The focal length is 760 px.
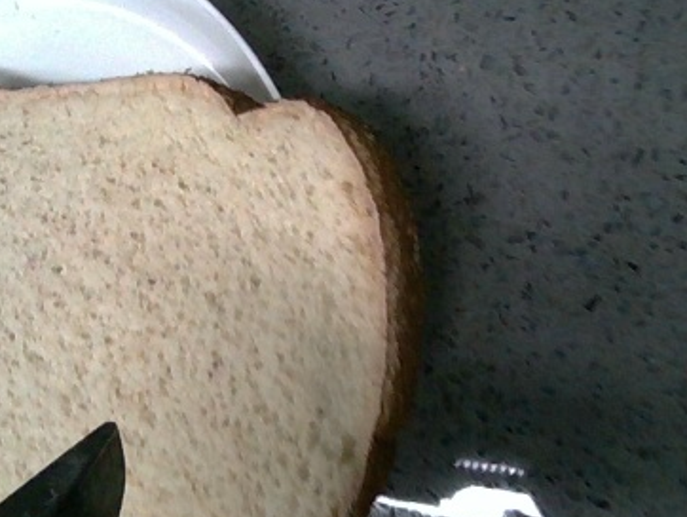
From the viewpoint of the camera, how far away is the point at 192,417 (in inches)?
5.97

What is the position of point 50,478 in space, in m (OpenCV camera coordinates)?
(-0.033, 0.025, 0.086)

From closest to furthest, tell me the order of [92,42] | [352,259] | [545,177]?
1. [352,259]
2. [545,177]
3. [92,42]

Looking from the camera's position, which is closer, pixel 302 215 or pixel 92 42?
pixel 302 215

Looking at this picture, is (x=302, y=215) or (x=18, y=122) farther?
(x=18, y=122)

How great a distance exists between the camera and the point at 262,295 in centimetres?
14.5

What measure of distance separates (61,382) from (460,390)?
0.088 metres

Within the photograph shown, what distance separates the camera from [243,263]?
0.147 meters

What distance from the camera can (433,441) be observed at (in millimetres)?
164

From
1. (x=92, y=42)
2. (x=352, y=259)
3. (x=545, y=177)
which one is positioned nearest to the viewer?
(x=352, y=259)

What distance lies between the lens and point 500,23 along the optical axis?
0.164 m

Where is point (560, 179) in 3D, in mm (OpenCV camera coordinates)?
(46, -17, 158)

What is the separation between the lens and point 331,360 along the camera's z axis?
0.450ft

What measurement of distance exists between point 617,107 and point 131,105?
10.1 cm

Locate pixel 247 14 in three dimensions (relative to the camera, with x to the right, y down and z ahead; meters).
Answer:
(-0.023, -0.059, 0.184)

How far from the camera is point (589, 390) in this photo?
0.154 m

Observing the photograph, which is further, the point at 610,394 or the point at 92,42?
the point at 92,42

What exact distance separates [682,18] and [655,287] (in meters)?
0.055

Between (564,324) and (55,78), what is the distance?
14.0 centimetres

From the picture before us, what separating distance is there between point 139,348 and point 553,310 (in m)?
0.087

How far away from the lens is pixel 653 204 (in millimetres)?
152

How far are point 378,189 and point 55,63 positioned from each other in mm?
109

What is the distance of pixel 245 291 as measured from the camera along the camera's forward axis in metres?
0.147
